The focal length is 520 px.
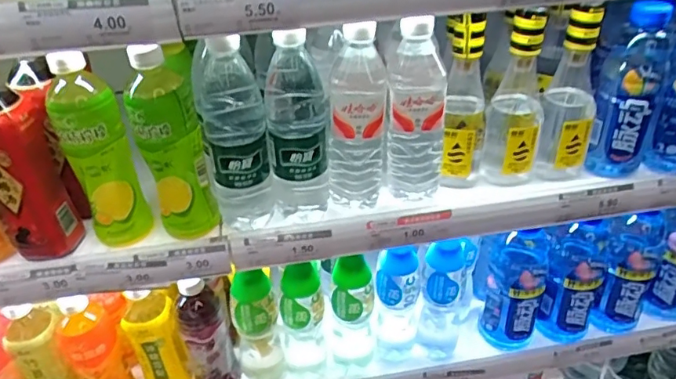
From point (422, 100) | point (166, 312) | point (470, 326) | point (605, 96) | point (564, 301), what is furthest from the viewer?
point (470, 326)

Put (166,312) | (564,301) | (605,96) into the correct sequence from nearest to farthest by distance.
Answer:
(605,96) < (166,312) < (564,301)

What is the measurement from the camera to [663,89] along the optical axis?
60.7 cm

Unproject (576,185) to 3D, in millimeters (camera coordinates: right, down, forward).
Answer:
(295, -5, 646)

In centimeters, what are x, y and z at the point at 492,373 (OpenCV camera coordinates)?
(24.4, 29.1, 82.7)

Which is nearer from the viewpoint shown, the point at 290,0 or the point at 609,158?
the point at 290,0

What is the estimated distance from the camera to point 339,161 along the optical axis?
0.590 meters

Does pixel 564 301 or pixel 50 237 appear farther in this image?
pixel 564 301

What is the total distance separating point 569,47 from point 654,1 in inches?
3.40

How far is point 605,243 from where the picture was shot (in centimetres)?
76.2

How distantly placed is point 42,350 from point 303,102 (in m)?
0.476

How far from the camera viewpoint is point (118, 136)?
535 millimetres

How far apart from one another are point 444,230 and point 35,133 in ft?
1.497

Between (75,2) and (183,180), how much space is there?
0.202 m

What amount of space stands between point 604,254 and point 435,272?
10.51 inches

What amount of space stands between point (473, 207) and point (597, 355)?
409 millimetres

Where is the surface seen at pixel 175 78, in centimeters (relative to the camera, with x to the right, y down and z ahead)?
(-16.1, -11.0, 51.6)

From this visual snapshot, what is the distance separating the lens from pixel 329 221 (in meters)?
0.606

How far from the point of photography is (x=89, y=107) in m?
0.511

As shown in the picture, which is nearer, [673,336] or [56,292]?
[56,292]

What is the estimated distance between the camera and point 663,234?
78.2 centimetres

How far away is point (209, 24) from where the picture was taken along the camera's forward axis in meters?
0.443

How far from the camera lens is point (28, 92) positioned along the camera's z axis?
21.08 inches
